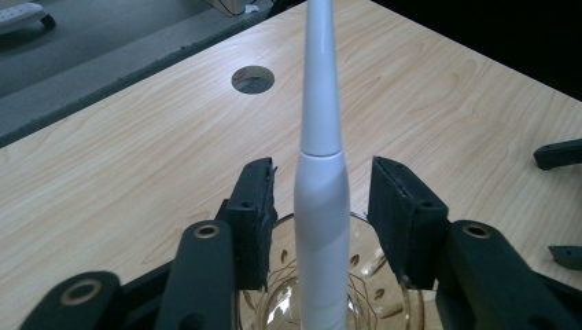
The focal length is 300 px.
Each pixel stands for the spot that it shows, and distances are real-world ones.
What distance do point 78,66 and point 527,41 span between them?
151.8cm

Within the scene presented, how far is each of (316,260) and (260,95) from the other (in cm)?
25.3

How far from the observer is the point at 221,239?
2.61 inches

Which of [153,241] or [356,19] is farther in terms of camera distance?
[356,19]

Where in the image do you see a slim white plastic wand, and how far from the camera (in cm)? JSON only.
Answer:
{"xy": [320, 165], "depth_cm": 9.0}

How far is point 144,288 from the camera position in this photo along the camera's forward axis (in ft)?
0.207

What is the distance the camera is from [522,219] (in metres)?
0.251

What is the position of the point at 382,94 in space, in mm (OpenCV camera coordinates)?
(102, -80, 334)

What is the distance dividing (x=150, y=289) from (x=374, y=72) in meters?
0.347

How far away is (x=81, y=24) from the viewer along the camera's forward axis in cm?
140.6

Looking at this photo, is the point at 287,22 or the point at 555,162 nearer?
the point at 555,162

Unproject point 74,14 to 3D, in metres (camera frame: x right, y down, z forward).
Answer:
(-1.061, -0.738, 1.448)

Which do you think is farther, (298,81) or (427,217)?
(298,81)

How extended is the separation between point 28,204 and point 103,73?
3.899 ft

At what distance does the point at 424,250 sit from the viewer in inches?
2.95

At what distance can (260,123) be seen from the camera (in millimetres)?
305

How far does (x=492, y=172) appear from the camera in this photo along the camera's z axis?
0.909 feet

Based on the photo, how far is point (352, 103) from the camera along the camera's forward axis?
324mm
